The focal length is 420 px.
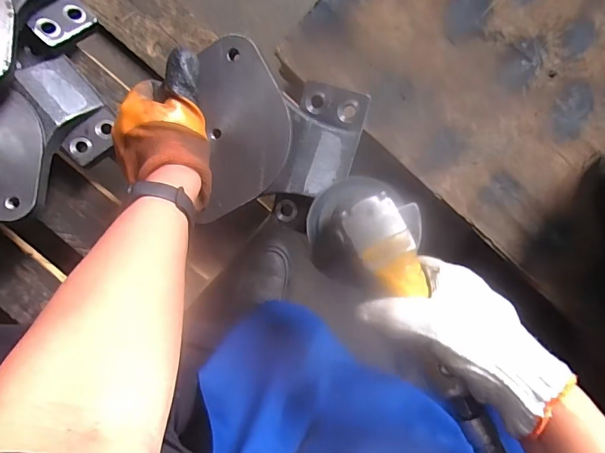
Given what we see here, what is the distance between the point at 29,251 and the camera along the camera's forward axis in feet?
1.602

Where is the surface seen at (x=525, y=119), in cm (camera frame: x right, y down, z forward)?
(25.7, -12.4, 48.0)

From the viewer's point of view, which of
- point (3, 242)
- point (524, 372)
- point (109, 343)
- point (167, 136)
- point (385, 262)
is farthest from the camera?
point (3, 242)

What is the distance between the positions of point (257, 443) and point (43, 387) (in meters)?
0.193

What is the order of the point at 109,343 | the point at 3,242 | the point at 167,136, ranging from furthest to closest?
the point at 3,242 > the point at 167,136 > the point at 109,343

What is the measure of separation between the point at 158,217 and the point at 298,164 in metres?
0.148

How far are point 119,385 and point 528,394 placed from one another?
0.240m

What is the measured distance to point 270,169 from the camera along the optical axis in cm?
39.0

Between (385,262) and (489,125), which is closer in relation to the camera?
(385,262)

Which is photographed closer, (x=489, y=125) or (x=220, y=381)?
(x=220, y=381)

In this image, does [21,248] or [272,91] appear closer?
[272,91]

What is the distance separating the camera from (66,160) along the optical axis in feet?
1.504

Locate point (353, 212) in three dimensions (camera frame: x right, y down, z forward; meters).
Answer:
(0.039, -0.011, 0.320)

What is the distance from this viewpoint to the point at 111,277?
247 mm

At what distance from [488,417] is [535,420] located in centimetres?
2.8

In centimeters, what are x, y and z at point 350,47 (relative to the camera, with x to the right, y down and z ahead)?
(5.3, -19.8, 46.1)

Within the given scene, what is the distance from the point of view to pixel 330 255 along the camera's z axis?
0.395m

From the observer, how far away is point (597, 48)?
0.470m

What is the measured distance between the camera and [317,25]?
454 millimetres

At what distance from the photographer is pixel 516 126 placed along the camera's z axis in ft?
1.578

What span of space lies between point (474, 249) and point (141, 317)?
390 mm

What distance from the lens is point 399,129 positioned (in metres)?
0.474

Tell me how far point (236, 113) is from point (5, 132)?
0.738 feet
